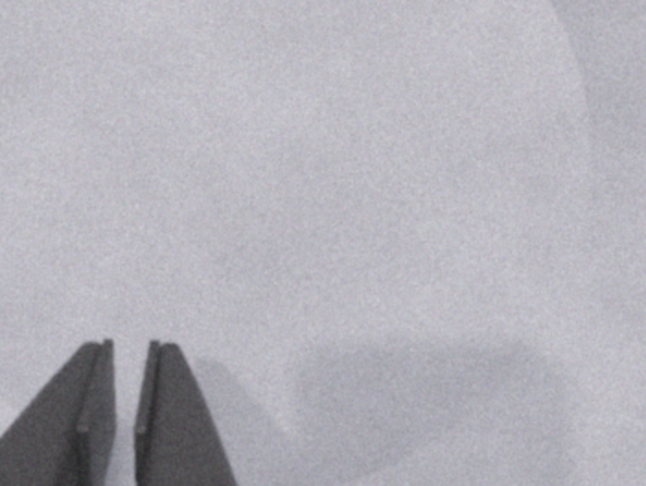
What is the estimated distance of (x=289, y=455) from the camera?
0.528ft

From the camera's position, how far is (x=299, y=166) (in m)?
0.14

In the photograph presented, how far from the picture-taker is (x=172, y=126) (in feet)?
0.45

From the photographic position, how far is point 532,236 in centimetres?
15.2

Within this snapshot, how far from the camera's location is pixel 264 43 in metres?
0.14

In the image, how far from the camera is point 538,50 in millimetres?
141

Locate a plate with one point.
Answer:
(262, 166)

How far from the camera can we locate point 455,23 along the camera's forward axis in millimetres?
138
